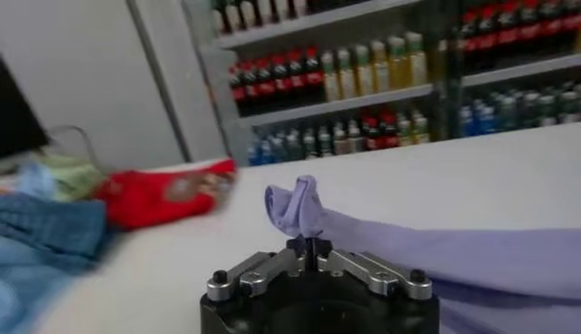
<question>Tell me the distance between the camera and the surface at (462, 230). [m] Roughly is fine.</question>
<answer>0.3 m</answer>
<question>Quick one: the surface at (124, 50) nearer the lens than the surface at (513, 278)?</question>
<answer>no</answer>
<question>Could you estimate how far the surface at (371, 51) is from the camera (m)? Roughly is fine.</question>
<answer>1.3 m</answer>
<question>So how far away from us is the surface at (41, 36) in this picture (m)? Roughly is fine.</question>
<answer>2.0 m</answer>
